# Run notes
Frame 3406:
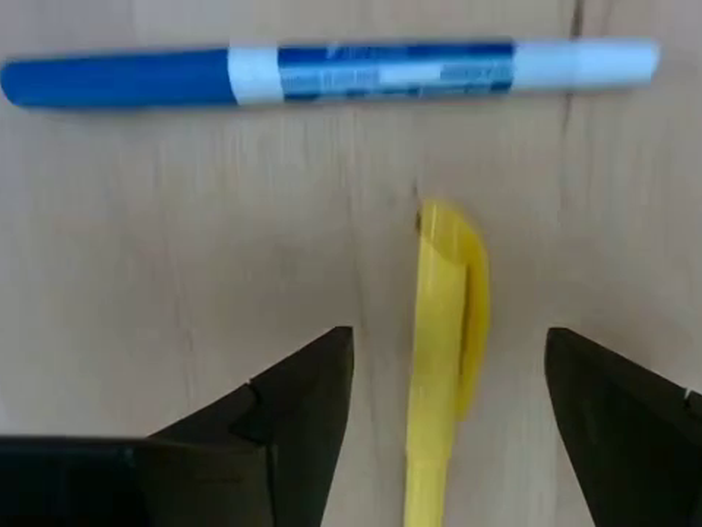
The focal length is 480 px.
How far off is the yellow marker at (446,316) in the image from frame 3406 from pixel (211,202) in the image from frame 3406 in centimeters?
5.8 cm
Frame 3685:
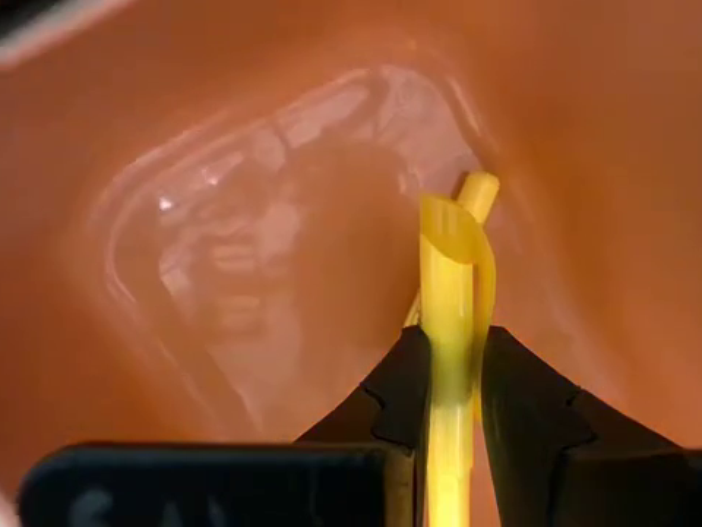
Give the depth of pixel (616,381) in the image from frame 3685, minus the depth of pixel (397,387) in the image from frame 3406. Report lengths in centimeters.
2.2 cm
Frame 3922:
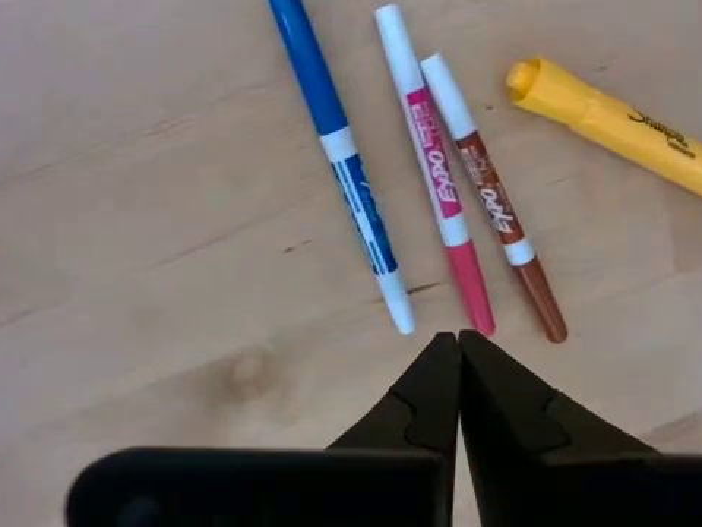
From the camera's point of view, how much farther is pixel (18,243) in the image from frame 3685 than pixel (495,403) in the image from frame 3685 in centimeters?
2.8 cm
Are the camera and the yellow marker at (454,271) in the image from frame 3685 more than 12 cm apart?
No
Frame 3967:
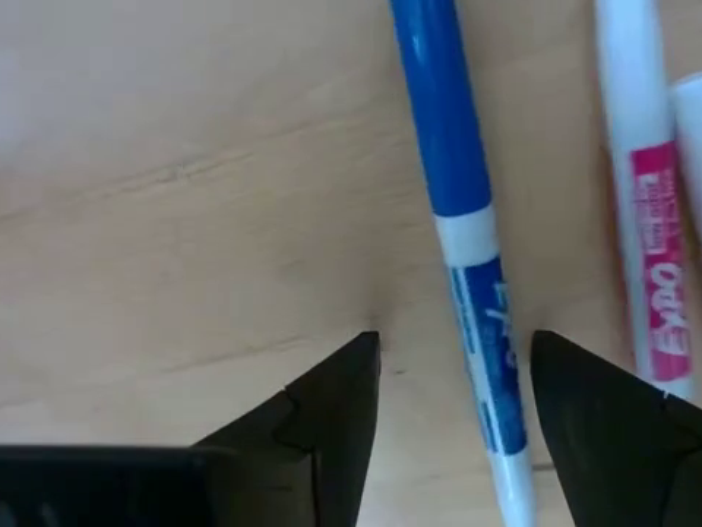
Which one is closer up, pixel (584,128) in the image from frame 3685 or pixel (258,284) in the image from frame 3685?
Pixel (584,128) in the image from frame 3685
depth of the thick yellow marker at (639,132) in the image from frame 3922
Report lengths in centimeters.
16.7 cm
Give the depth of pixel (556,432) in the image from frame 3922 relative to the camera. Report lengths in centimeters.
5.8 cm
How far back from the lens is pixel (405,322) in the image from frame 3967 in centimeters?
10.2 cm
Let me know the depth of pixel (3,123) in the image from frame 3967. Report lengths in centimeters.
9.7 cm
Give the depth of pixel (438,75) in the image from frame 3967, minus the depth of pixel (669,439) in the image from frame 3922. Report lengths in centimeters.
-17.4 cm
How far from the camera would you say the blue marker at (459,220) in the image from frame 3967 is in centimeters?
8.3 cm
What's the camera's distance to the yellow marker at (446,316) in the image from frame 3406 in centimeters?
10.4 cm
